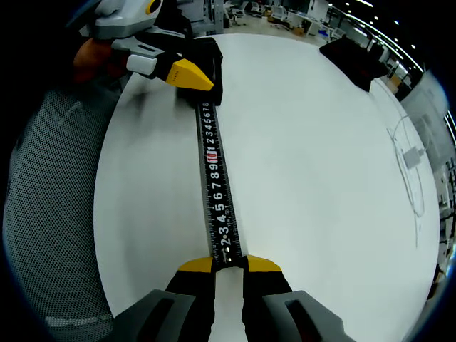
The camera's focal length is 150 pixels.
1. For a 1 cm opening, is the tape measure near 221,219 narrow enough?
no
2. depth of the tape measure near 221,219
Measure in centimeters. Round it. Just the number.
12
